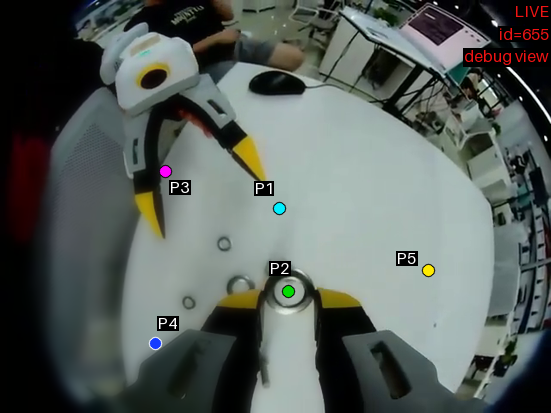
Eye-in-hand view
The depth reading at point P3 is 0.23 m.
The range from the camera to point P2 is 0.22 m.
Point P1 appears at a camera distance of 0.25 m.
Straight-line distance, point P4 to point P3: 0.26 m.
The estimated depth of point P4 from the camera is 0.16 m.
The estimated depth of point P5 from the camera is 0.27 m.
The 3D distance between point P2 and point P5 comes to 0.29 m.
